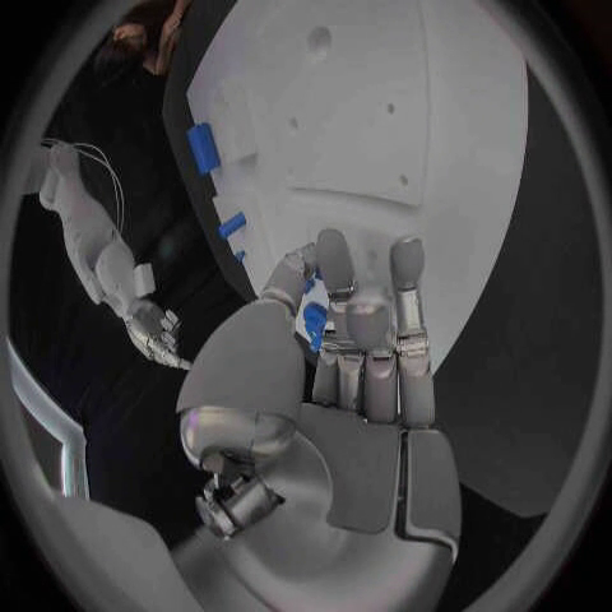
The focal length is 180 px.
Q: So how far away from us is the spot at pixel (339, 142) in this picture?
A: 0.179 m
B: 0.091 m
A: B
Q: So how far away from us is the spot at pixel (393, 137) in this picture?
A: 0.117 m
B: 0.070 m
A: B
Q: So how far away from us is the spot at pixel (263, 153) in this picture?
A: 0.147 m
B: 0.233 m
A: A
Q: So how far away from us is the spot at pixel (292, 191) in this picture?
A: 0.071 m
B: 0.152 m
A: B
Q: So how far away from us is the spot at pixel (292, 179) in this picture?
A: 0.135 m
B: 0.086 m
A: A
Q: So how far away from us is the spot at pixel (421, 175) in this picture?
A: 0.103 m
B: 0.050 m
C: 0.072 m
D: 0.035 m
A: C
